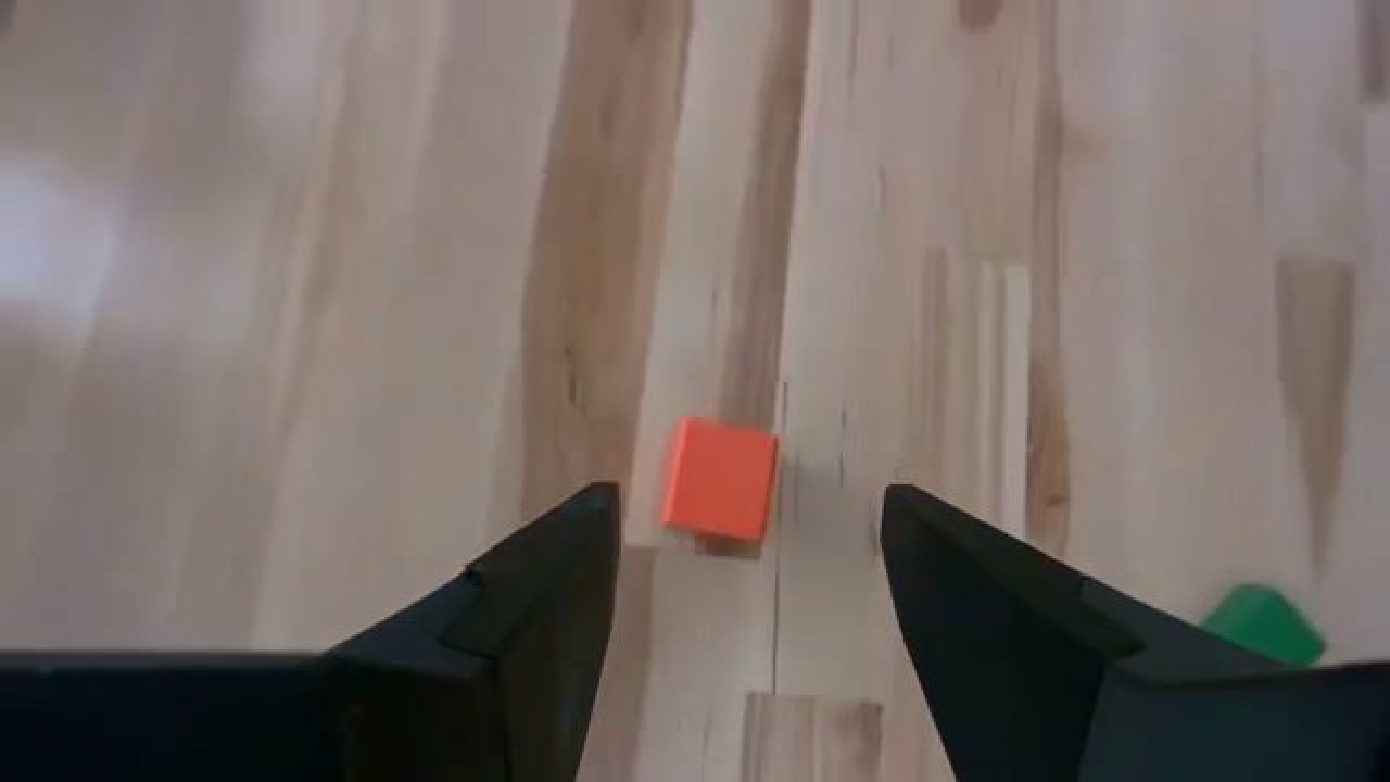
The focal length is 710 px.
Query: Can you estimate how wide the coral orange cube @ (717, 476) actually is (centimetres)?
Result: 2.9 cm
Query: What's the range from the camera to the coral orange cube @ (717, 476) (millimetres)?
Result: 202 mm
